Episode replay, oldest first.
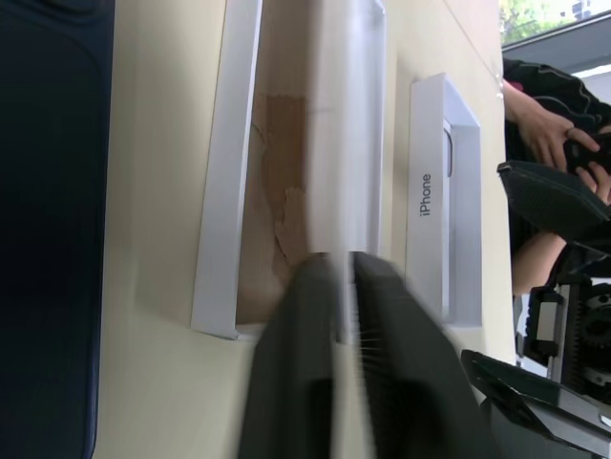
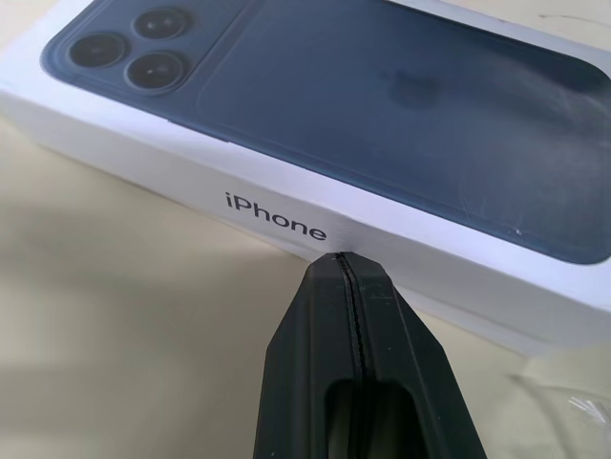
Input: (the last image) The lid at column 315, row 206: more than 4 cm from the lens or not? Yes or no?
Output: yes
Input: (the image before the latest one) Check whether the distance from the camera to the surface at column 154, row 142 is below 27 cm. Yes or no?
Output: yes
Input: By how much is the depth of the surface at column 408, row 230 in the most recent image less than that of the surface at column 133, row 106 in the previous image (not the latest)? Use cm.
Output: 3.0 cm
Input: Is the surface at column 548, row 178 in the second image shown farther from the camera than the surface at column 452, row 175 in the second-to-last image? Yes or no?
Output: no
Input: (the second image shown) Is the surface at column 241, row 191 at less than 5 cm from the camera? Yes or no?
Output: no
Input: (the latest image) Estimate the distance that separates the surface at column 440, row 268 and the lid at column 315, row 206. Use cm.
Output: 3.2 cm
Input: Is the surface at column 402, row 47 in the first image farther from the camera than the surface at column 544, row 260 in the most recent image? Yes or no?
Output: yes
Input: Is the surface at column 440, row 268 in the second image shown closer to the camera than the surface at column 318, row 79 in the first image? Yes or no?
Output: yes
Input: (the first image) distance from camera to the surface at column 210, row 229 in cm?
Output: 12.9 cm
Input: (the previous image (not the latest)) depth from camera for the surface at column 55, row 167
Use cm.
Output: 9.3 cm
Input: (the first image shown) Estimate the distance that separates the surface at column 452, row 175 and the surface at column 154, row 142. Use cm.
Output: 26.1 cm
